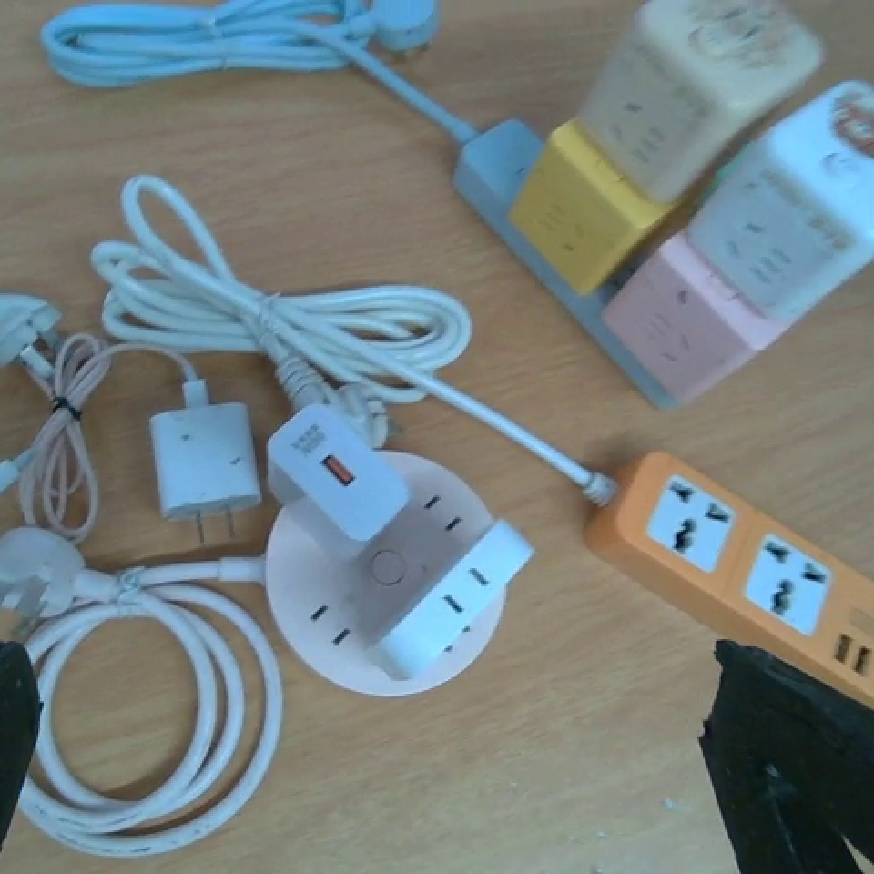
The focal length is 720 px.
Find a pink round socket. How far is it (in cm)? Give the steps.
Location: (317, 592)
Endpoints: (285, 640), (493, 522)
Size in pixels = √((493 - 285)² + (640 - 522)²) = 239 px
Actual size ≈ 9.9 cm
Depth = focal length · actual size / size in pixels = 720 · 9.9 / 239 = 29.8 cm
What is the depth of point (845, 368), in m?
0.390
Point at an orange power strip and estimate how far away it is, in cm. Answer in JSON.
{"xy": [678, 532], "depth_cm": 31.2}
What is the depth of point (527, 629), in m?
0.319
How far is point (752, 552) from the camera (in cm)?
31.3
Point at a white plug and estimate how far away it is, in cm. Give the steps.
Location: (341, 490)
Endpoints: (280, 430), (381, 530)
Size in pixels = √((381 - 280)² + (530 - 430)²) = 142 px
Actual size ≈ 5.0 cm
Depth = focal length · actual size / size in pixels = 720 · 5.0 / 142 = 25.4 cm
